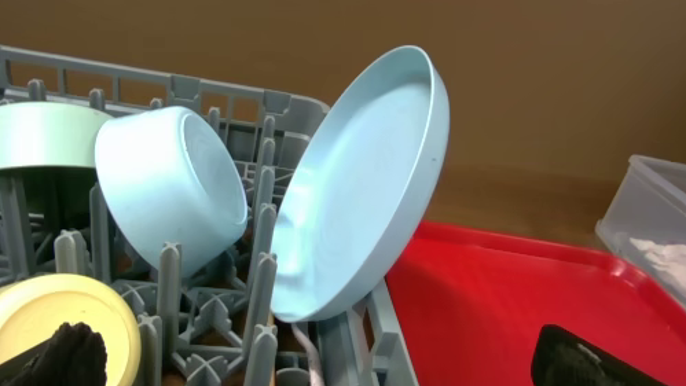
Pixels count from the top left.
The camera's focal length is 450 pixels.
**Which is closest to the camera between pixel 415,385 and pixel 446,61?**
pixel 415,385

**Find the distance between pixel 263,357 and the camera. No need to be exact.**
202 mm

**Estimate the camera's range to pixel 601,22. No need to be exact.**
620 mm

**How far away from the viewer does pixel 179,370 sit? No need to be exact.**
273 mm

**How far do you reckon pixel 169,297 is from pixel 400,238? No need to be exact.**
132 mm

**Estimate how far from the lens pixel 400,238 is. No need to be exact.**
209 mm

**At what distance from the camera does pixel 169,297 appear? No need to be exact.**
242 mm

